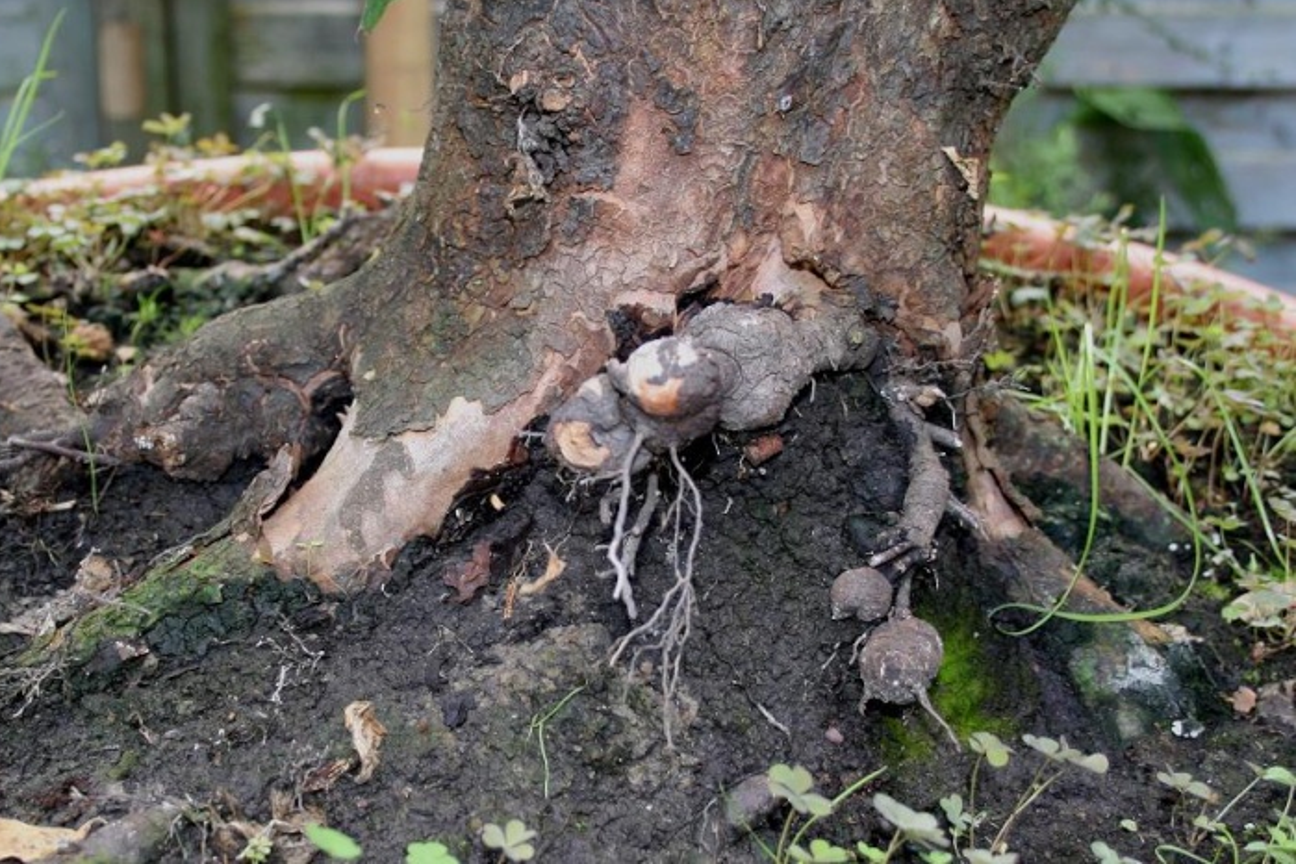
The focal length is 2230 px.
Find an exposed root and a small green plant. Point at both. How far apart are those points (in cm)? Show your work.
Exposed root: pixel (673, 599), depth ≈ 60.1 cm
Small green plant: pixel (4, 158), depth ≈ 81.6 cm
Difference across the image ≈ 27.1 cm
Depth difference = 81.6 - 60.1 = 21.5 cm
Total distance = √(difference across the image² + depth difference²) = √(27.1² + 21.5²) = 34.6 cm
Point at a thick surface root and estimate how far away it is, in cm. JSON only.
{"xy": [386, 492], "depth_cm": 62.2}
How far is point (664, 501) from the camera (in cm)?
61.1
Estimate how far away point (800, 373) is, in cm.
60.3
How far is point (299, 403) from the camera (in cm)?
66.1
